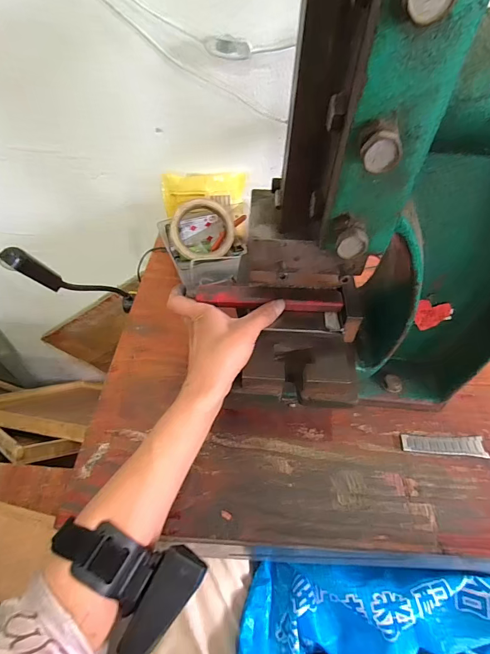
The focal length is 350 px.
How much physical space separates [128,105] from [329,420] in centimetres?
53.3

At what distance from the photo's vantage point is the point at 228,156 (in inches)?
22.28

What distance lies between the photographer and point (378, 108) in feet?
0.537

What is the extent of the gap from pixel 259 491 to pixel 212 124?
1.685 feet

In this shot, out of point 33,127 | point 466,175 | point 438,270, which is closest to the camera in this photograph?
point 466,175

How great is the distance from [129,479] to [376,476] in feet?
0.833

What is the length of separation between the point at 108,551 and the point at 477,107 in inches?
14.39

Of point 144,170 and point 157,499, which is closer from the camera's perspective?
point 157,499

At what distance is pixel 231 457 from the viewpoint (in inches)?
14.96

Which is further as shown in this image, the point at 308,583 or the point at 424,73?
the point at 308,583

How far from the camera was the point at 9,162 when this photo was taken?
0.635 meters

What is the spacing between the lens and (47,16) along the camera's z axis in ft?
1.480

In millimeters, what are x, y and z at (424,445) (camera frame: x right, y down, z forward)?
(199, 132, 389)

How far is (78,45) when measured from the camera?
473 millimetres

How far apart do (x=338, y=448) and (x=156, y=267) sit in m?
0.399

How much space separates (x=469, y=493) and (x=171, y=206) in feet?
1.873

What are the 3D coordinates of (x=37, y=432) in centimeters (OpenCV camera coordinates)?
(-41.7, 21.2, 70.2)

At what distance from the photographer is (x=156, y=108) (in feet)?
1.714

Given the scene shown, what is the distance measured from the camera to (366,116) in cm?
16.7

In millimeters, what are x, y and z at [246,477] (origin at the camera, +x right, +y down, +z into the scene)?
(1, 157, 365)

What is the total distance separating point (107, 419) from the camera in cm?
40.8

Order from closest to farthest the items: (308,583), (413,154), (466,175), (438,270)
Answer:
(413,154) < (466,175) < (438,270) < (308,583)

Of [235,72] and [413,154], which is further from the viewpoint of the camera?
[235,72]
